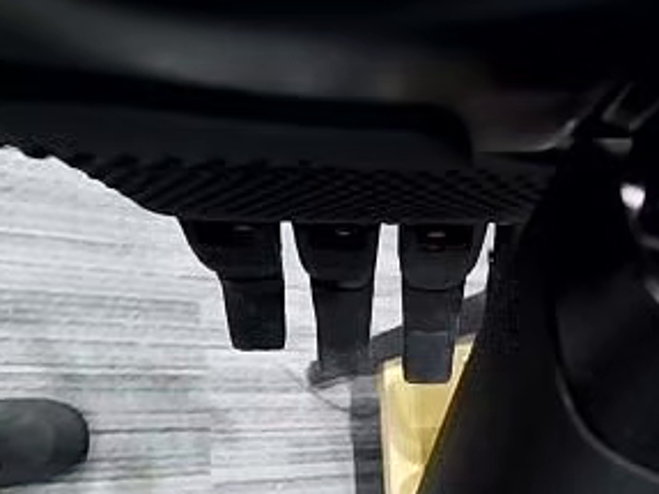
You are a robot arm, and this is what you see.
Which is farther away in this picture, the point at 435,139 or the point at 354,476? -> The point at 354,476.
The point at 299,421 — depth? -> 617 mm.
How far does the camera sit from the point at 648,274? -> 50 mm.
How much is the distance from the point at 648,274 to the point at 432,371? -> 134 mm.
please estimate depth for the point at 520,483 -> 58 mm.
How far apart are the point at 520,483 and the point at 354,476 in real space, point to point? -> 600 mm.
How far does the point at 432,371 lie from the point of view of this shot? -> 181 mm.
Along the viewing direction, how far away is the point at 184,318? -> 599 mm.
